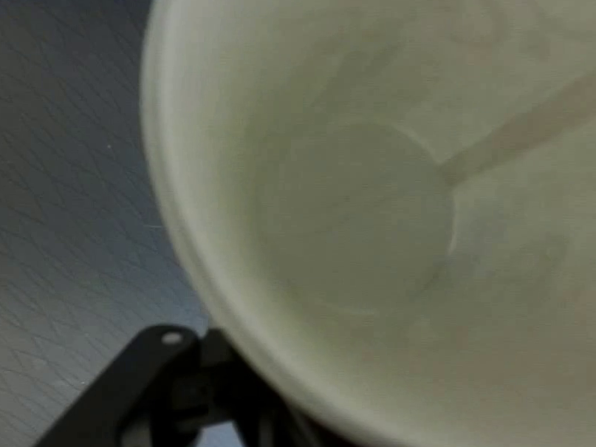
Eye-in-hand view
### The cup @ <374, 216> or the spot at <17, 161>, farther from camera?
the spot at <17, 161>

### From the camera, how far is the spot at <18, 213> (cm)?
22.6 centimeters

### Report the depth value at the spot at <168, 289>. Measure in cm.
26.3 centimeters

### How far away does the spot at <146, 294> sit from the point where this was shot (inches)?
10.1 inches

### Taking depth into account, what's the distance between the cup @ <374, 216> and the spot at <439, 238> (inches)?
0.8 inches

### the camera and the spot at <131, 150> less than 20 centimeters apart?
no

